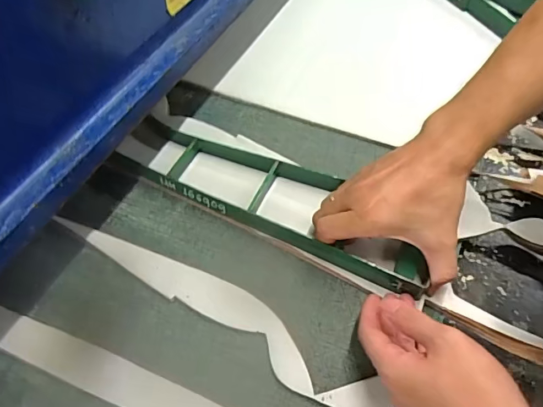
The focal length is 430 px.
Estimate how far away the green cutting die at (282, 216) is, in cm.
46.1
